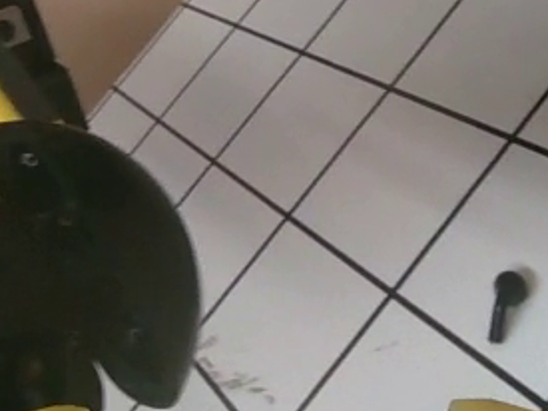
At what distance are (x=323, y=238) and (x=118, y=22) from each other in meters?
0.40

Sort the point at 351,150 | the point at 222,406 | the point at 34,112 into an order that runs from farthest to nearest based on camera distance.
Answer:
the point at 351,150, the point at 222,406, the point at 34,112

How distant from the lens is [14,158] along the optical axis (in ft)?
0.38

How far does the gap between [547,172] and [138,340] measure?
0.31 metres

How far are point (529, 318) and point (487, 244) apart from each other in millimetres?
45

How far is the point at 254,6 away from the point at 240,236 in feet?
0.75

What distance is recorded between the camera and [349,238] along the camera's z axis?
0.44 meters

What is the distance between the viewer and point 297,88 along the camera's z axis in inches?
21.30

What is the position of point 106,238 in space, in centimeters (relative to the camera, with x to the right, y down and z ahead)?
(-2.5, 0.5, 11.6)

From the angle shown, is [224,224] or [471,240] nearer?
[471,240]

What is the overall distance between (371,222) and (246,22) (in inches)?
10.28

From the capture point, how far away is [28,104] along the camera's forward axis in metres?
0.15

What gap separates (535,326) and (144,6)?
0.54m

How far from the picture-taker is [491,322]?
0.36 meters

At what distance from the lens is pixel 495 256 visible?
1.232 ft

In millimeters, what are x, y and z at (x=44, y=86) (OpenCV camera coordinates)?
(-57, -30, 193)

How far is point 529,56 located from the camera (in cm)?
42.7

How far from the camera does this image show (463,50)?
0.46 meters

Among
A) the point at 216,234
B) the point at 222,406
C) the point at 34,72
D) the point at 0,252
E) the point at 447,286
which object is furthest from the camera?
the point at 216,234

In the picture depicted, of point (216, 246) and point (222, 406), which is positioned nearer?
point (222, 406)

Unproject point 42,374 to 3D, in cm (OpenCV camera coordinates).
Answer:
(-3.3, 2.4, 11.3)

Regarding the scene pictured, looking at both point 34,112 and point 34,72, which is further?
point 34,72

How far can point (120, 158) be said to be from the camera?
0.368 ft
